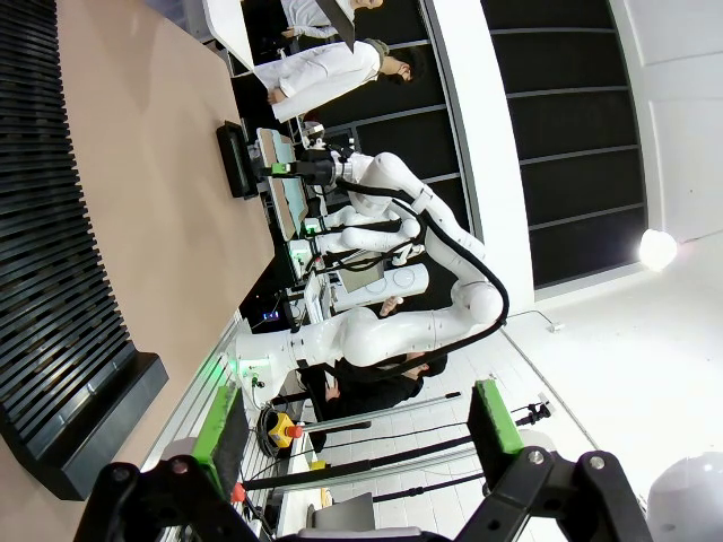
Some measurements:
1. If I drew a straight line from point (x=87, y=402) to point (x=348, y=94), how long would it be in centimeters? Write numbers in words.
Four hundred ninety-six centimetres
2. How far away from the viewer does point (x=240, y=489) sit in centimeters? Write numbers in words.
Sixty-three centimetres
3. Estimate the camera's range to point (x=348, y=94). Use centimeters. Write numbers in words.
Four hundred sixty-four centimetres
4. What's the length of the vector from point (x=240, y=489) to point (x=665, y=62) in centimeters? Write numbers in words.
Six hundred three centimetres
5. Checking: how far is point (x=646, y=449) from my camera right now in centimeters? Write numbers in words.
Two hundred fifty-six centimetres
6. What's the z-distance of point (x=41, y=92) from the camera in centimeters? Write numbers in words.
Twenty-five centimetres
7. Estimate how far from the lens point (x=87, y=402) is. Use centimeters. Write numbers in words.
Twenty-six centimetres
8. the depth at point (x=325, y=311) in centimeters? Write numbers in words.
Two hundred sixty-three centimetres
